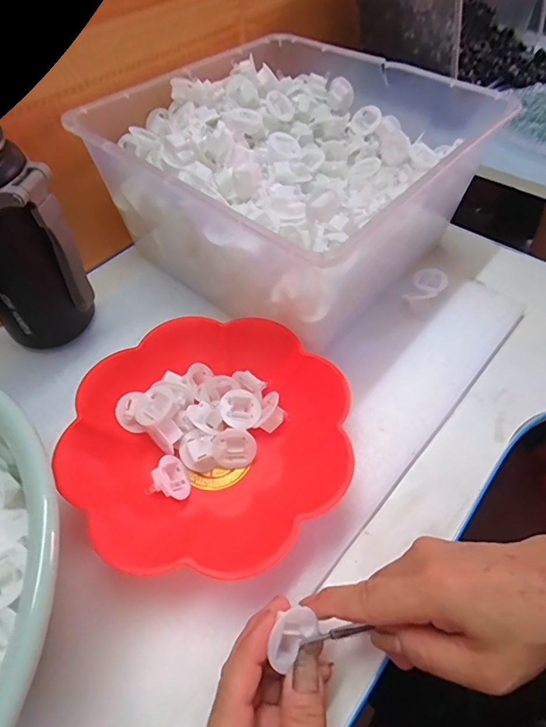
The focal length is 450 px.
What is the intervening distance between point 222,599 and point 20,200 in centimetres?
29.8

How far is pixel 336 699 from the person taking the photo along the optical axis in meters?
0.267

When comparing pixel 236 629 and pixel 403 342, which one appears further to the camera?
pixel 403 342

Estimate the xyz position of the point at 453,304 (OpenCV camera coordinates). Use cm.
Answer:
(17.5, -5.7, 43.8)

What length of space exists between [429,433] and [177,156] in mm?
313

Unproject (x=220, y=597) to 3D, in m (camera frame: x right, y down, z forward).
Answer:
(-0.034, 0.150, 0.289)

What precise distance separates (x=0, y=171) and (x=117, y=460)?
22.1 centimetres

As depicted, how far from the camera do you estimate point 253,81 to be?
46.4cm

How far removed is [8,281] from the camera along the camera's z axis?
357 millimetres

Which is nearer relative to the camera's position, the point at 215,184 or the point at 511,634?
the point at 511,634

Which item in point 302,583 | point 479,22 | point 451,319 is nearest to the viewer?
point 302,583

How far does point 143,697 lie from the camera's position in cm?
26.1

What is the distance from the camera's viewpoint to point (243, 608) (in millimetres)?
285

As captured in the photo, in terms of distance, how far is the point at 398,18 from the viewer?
0.521 m

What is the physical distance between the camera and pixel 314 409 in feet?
1.142

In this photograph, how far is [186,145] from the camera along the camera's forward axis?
390 millimetres

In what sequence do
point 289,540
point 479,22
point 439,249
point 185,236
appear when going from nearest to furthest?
point 289,540, point 185,236, point 439,249, point 479,22

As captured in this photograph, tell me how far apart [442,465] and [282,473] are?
0.130 meters

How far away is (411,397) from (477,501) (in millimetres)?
93

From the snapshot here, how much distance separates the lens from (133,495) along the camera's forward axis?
1.043 ft

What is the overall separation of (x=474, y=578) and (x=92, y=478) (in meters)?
0.241

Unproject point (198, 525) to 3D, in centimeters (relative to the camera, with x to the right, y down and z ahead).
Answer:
(-5.1, 11.1, 30.9)

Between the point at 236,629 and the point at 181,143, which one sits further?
the point at 181,143
